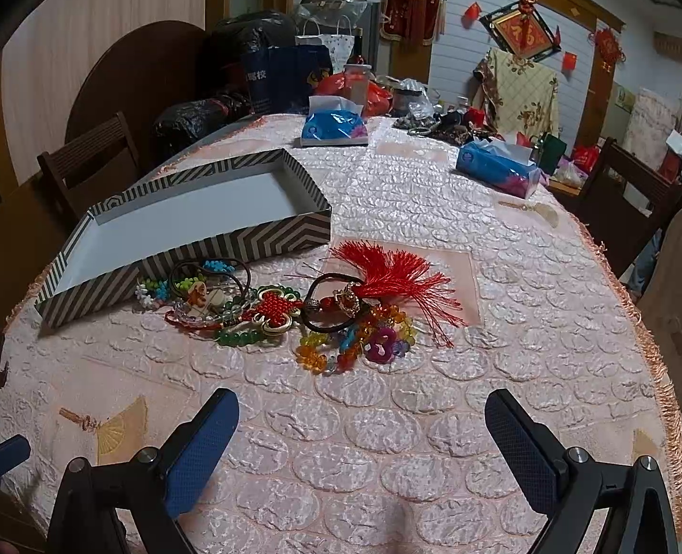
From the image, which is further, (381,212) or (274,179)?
(274,179)

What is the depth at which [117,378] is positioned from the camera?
0.542ft

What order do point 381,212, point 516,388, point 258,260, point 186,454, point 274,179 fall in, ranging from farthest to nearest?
point 274,179 → point 381,212 → point 258,260 → point 516,388 → point 186,454

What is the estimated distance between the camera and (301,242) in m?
0.27

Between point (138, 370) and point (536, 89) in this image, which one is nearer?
point (138, 370)

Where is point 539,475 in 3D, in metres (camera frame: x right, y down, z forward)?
(0.055, 0.053, 0.053)

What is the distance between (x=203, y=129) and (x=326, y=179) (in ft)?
2.38

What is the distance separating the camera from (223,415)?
0.09 meters

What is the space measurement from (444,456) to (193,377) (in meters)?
0.17

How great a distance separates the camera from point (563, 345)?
18.7cm

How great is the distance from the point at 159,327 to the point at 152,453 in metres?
0.17

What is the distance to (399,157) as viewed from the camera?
0.49 metres

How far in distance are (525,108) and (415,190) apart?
2.84 m

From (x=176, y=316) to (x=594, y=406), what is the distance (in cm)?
33.2

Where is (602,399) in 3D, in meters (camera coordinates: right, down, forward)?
(0.202, 0.088, 0.144)

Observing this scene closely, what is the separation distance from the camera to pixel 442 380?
0.560ft

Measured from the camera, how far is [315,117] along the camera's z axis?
0.53 metres

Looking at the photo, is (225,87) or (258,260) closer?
(258,260)

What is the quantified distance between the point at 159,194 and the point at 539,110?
315.1cm

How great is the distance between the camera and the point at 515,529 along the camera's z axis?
0.09 metres

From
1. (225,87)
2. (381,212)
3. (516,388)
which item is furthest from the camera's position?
(225,87)

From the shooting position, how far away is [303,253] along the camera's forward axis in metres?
0.27

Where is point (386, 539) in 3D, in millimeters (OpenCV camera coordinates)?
(20, 127, 99)
